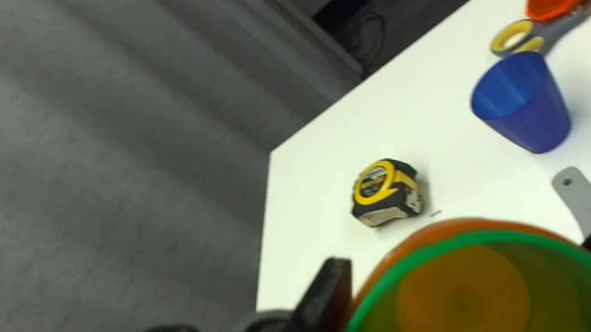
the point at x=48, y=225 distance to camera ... 1.2 metres
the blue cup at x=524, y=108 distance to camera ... 0.5 metres
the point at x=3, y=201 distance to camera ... 1.1 metres
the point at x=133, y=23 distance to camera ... 1.7 metres
